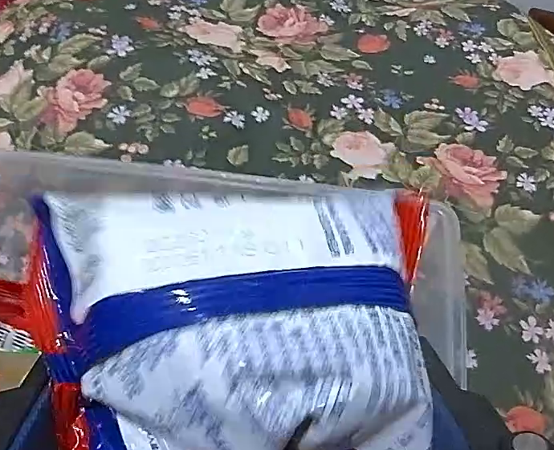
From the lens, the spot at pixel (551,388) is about 8 inches away.
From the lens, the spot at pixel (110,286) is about 4 inches away.
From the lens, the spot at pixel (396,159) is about 12 inches away.
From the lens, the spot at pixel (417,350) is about 4 inches away.
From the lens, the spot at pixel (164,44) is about 14 inches away.
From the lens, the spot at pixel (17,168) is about 7 inches away.
